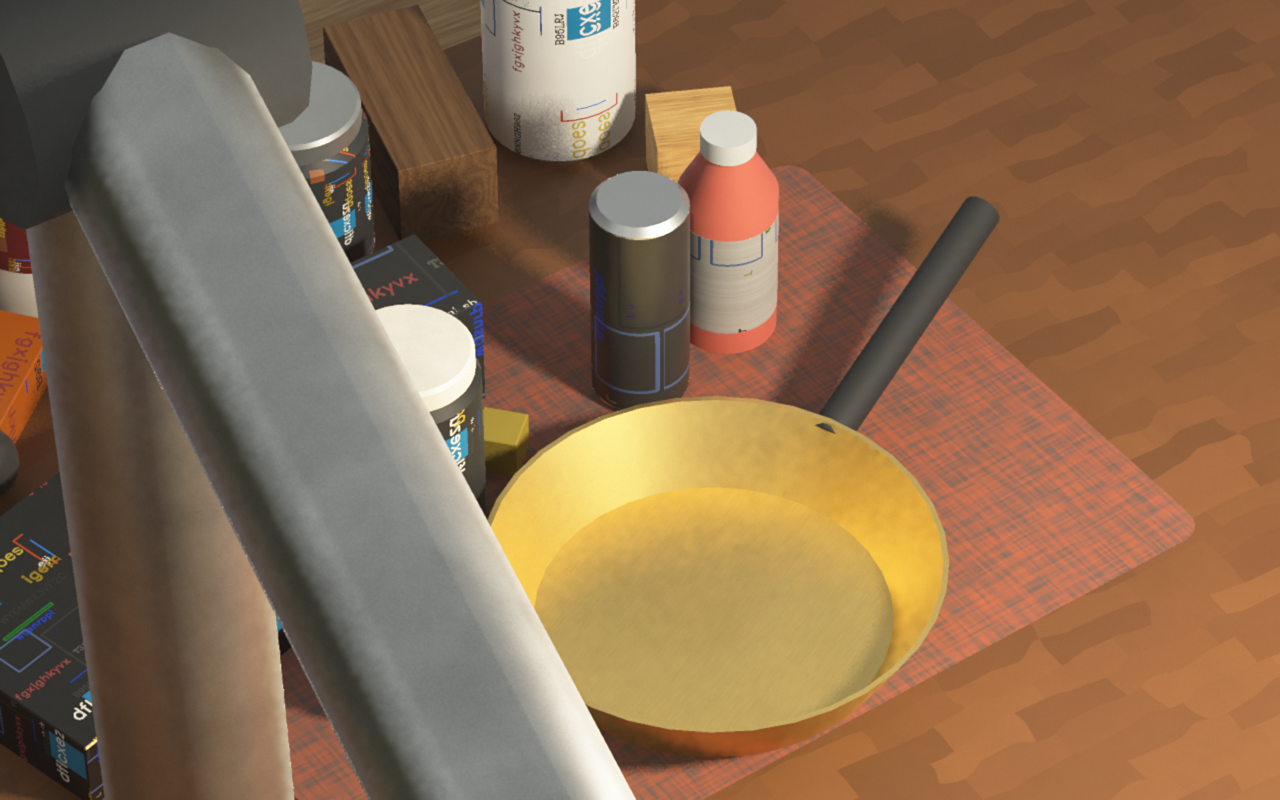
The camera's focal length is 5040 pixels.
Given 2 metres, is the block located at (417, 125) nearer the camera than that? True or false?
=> False
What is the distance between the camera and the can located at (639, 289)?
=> 2.6 metres
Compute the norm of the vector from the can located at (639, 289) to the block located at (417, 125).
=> 0.2 metres
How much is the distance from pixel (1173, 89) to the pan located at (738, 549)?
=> 0.5 metres
